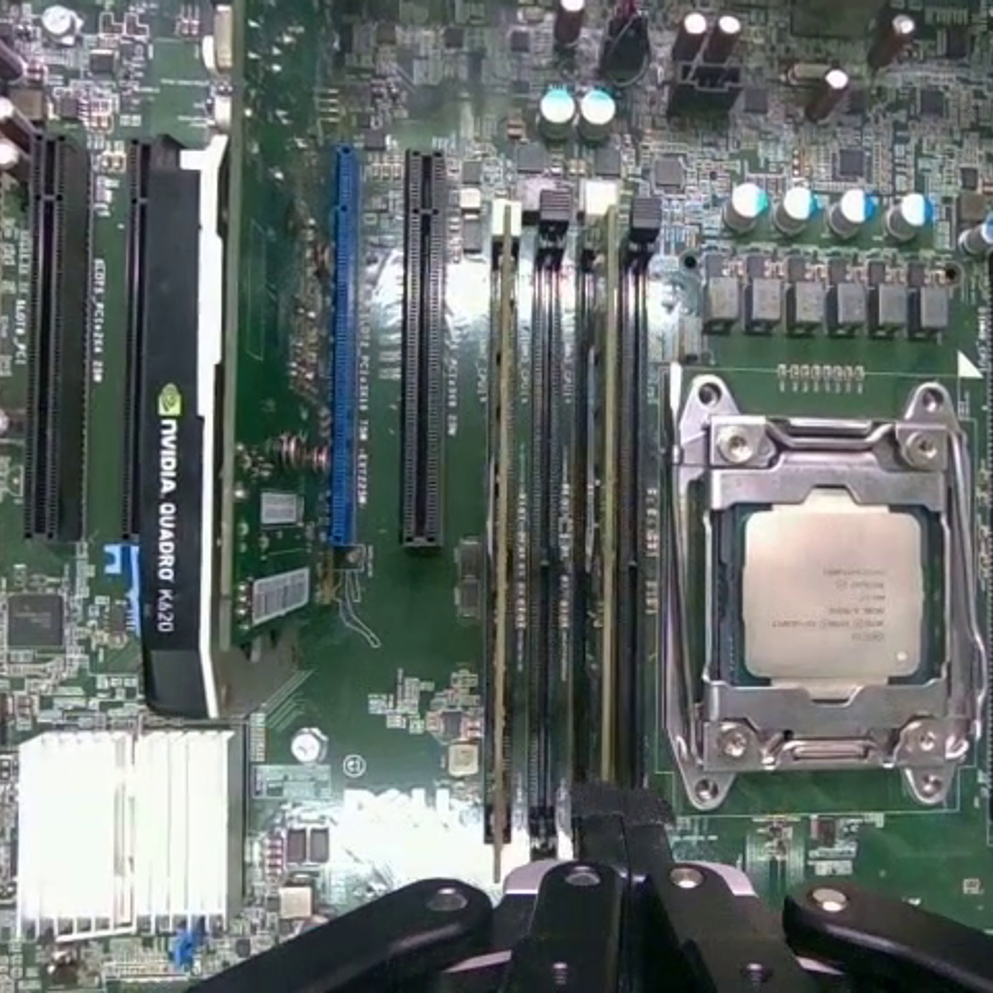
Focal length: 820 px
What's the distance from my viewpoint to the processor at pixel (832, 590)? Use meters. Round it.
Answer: About 0.19 m
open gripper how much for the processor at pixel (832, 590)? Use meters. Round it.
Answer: About 0.04 m
